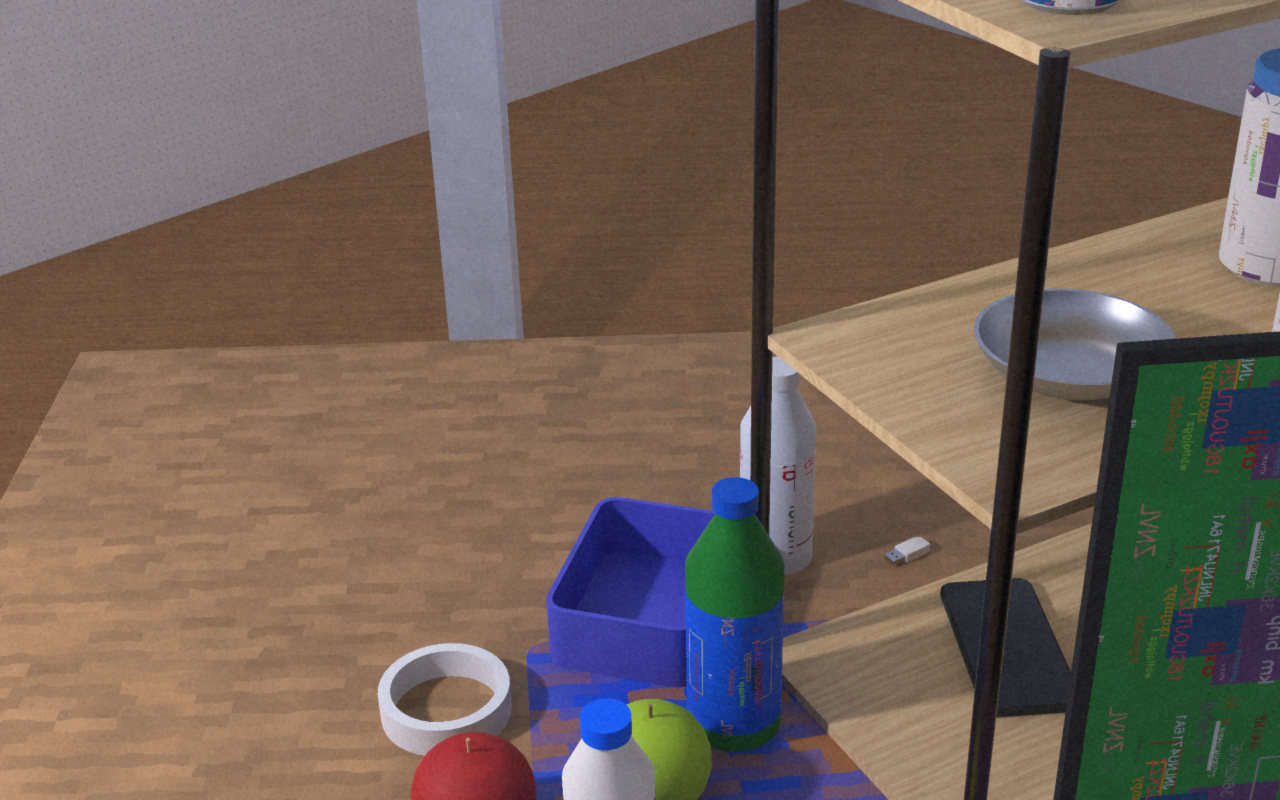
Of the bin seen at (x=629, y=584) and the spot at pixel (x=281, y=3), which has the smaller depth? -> It's the bin seen at (x=629, y=584).
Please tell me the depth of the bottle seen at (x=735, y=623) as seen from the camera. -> The depth is 1.11 m.
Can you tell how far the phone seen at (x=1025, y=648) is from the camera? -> It's roughly 1.22 m from the lens.
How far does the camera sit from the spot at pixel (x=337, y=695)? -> Estimated at 1.23 m.
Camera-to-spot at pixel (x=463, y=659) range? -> 1.23 m.
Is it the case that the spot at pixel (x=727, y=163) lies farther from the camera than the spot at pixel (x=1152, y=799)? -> yes
